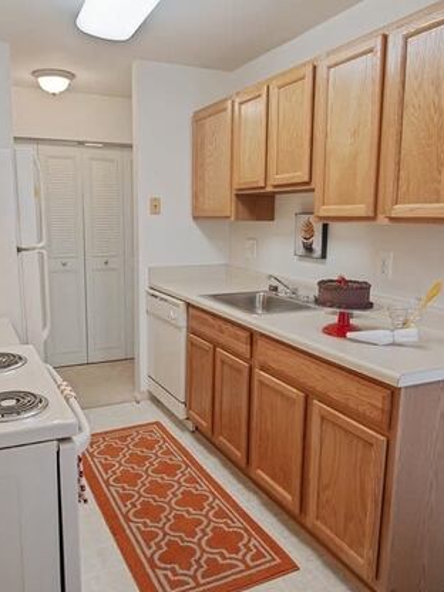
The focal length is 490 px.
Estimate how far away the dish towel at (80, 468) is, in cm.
137.7
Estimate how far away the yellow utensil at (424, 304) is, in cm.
187.1
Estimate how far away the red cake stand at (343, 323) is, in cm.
203.9
